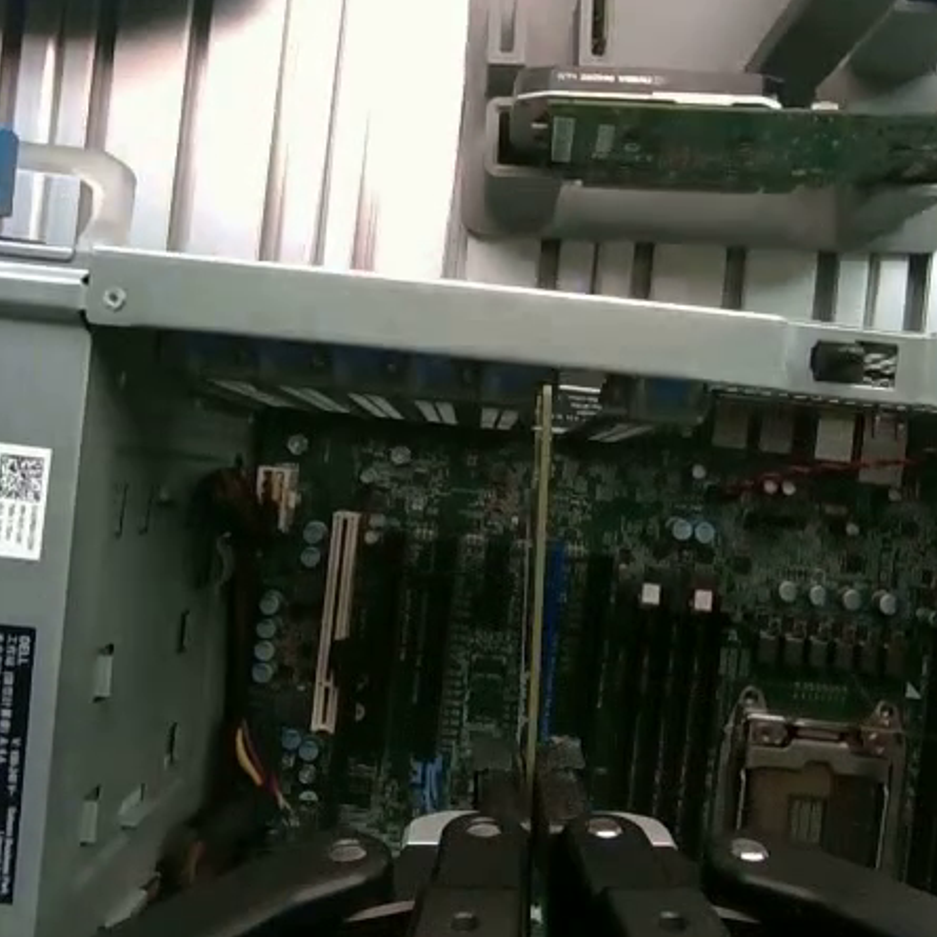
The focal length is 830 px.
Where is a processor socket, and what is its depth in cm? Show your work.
Position in the image: (805, 780)
Endpoints: (724, 771), (900, 788)
Size in pixels = √((900 − 724)² + (788 − 771)²) = 177 px
Physical size ≈ 7.3 cm
Depth = focal length × physical size ÷ size in pixels = 830 × 7.3 ÷ 177 = 34.2 cm
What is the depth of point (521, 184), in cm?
31.9
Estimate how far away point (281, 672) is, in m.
0.33
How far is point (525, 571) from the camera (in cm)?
33.5
